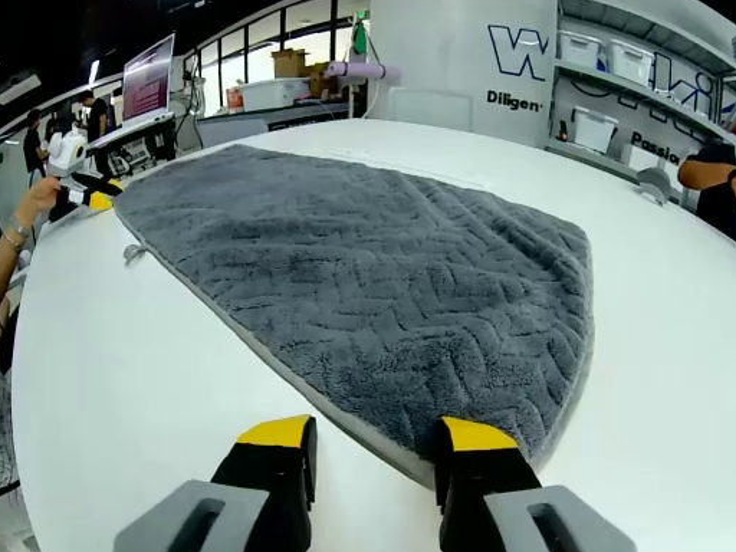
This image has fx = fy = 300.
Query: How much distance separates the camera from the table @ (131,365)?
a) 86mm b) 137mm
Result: b)
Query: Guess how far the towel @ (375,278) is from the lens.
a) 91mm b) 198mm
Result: b)
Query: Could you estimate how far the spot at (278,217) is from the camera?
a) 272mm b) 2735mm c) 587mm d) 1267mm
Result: a)
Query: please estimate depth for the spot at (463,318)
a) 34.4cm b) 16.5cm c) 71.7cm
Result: b)
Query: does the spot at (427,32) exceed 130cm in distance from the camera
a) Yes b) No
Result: a)
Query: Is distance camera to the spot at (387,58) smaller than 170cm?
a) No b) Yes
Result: a)
